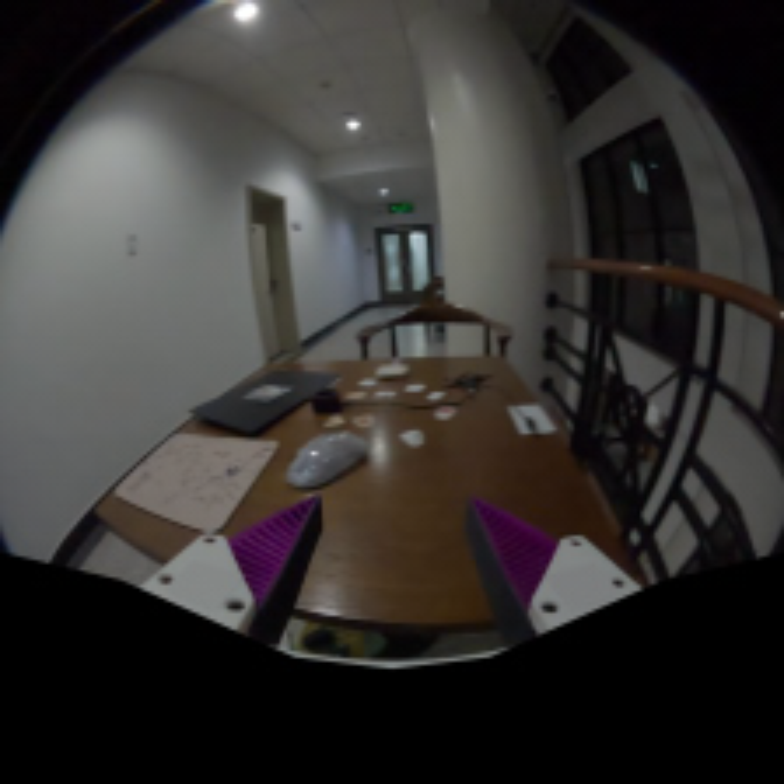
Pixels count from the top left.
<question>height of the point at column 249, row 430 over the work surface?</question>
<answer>It's 0.016m up.</answer>
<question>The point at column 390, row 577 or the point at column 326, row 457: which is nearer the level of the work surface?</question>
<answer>The point at column 390, row 577 is lower.</answer>
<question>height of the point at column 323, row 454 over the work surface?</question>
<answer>It's 0.027m up.</answer>
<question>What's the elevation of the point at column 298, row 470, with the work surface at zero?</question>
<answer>It's 0.017m up.</answer>
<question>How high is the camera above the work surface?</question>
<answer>The camera is at 0.247m.</answer>
